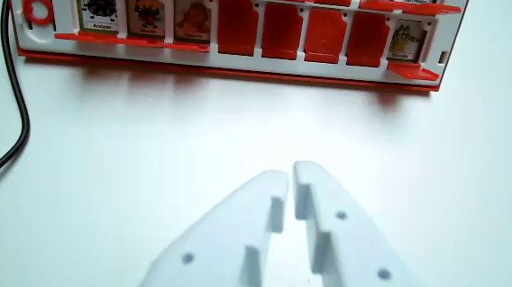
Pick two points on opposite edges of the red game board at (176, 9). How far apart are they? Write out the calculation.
Physical size ≈ 29.9 cm
Opposite edges: (13, 9), (463, 9)
Apparent size = 463 - 13 = 450 px
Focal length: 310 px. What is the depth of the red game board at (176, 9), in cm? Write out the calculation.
Depth = focal length * physical size / apparent size = 310 * 29.9 / 450 = 20.6 cm
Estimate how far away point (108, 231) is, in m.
0.18
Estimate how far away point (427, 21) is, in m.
0.23
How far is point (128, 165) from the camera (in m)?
0.20
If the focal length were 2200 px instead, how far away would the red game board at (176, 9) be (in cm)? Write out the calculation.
Depth = focal length * physical size / apparent size = 2200 * 29.9 / 450 = 146.2 cm
